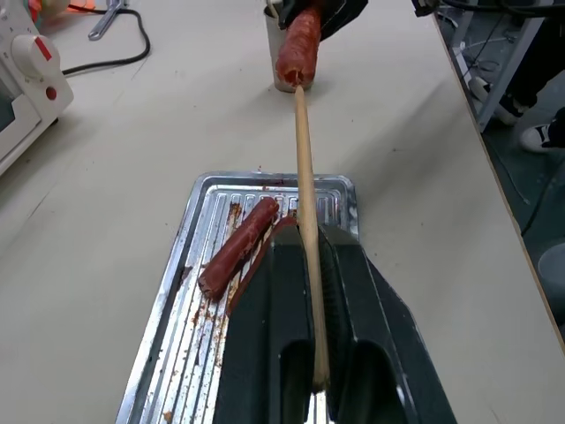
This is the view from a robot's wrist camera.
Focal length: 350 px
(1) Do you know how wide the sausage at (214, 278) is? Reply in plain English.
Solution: Close to 1.8 cm.
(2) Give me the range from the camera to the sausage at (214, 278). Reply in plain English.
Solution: About 23.0 cm from the camera.
